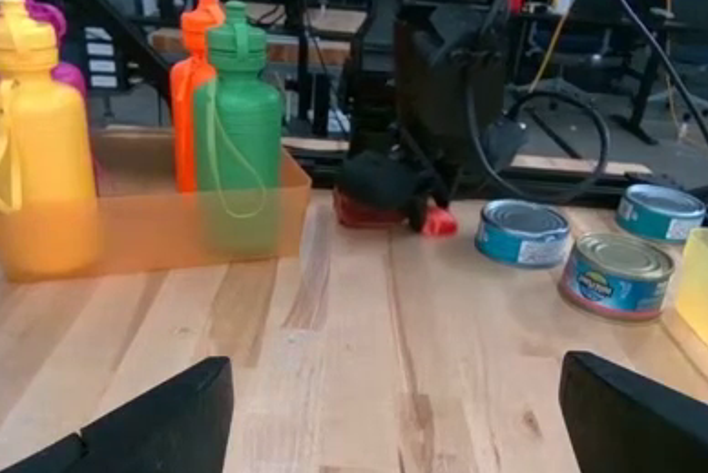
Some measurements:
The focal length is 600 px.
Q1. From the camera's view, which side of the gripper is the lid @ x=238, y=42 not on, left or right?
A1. Right

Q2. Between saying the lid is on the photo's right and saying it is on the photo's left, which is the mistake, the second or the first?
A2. The first

